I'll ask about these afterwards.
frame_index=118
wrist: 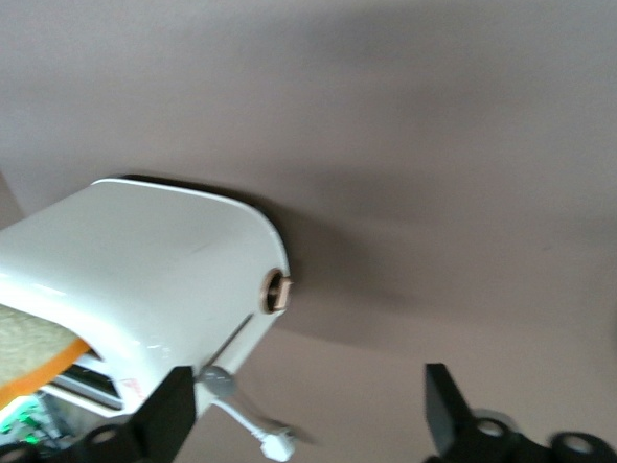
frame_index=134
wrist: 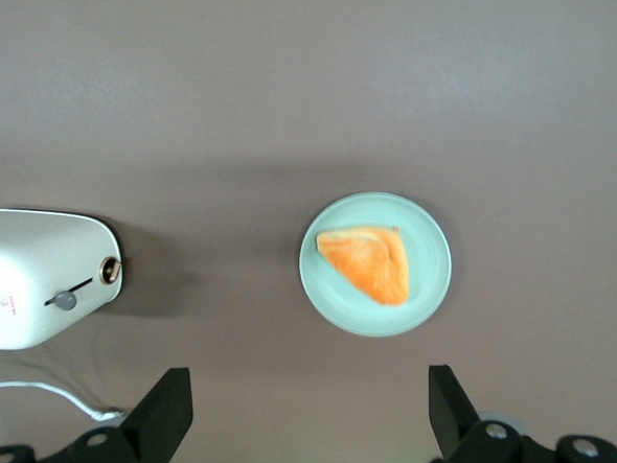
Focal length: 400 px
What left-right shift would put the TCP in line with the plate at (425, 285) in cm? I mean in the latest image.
right 12
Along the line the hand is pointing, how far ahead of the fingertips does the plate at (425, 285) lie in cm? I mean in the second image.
38
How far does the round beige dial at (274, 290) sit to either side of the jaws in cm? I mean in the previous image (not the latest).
left 5
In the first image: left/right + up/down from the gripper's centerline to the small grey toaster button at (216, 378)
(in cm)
left 7, down 6
